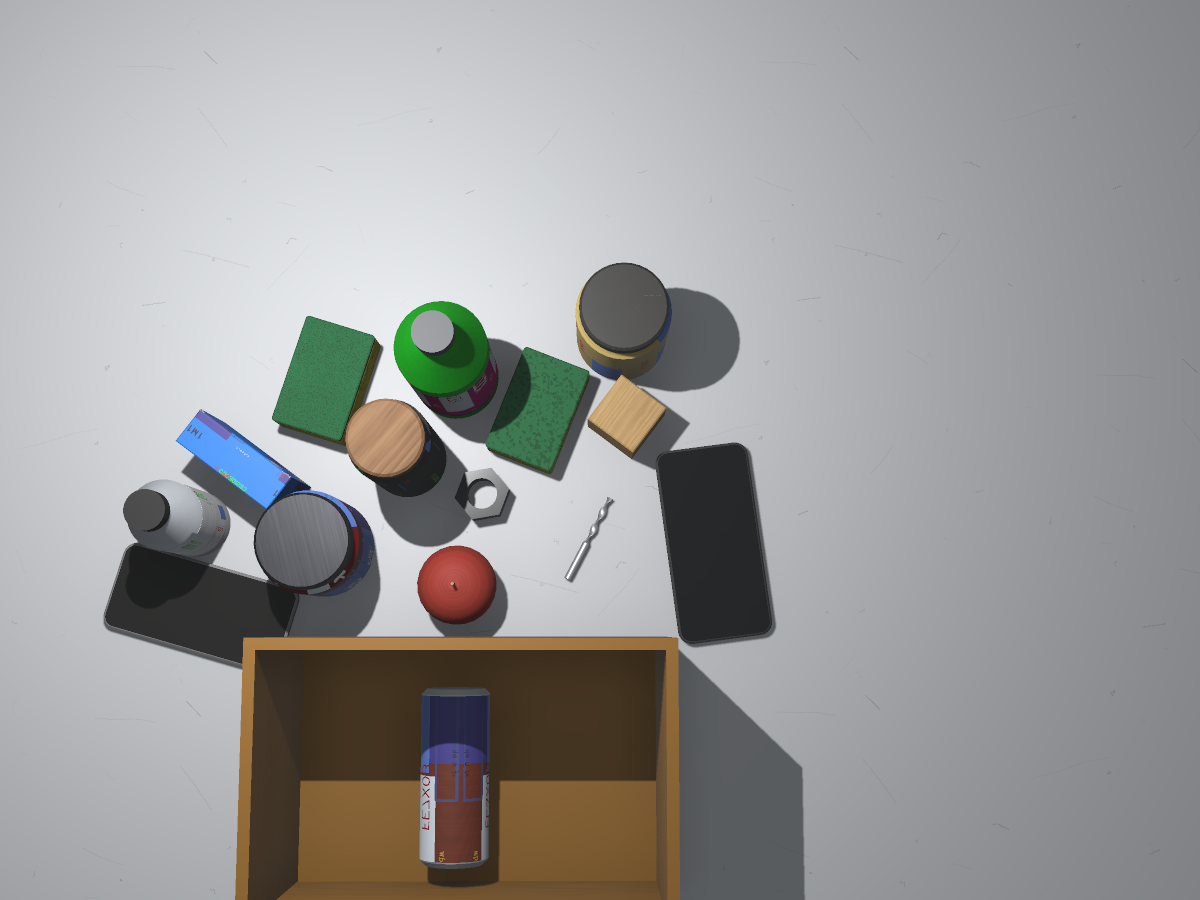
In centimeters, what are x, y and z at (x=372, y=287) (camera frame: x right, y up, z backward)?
(-19.0, 13.5, -118.5)

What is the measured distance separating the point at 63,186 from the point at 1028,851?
0.961 m

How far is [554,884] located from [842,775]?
0.244 metres

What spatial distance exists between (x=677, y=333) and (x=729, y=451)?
0.108m

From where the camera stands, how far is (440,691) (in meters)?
1.093

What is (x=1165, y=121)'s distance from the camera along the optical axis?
1.207 meters

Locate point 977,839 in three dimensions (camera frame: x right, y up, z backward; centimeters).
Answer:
(30.1, -31.0, -113.2)

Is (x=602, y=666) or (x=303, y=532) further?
(x=602, y=666)

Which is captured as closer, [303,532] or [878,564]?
[303,532]

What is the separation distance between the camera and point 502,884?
1108 mm

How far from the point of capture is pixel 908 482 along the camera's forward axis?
3.829 feet

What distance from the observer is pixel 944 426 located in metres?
1.173

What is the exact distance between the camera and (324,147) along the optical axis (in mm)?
1200

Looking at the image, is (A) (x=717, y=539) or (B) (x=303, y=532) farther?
(A) (x=717, y=539)

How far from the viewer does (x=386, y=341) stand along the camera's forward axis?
3.869 ft

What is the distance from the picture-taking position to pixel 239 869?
96.0 cm

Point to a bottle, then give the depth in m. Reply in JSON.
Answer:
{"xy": [177, 518], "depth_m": 1.043}

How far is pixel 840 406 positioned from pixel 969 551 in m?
0.158
